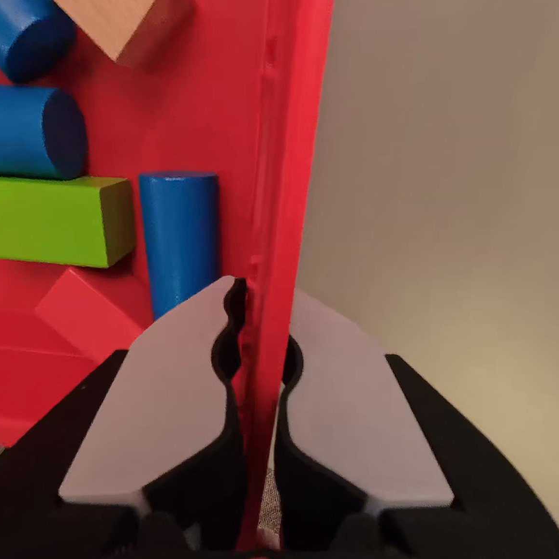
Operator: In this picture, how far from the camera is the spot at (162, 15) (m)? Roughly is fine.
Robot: 0.14 m.
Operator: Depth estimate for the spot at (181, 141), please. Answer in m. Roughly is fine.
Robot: 0.16 m, roughly.
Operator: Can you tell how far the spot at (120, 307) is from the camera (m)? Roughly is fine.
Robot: I'd estimate 0.16 m.
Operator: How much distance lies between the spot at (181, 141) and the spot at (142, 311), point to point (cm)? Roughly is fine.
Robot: Looks like 7 cm.
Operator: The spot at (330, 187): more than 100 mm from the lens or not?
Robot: yes
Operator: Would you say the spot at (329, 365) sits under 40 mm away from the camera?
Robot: no
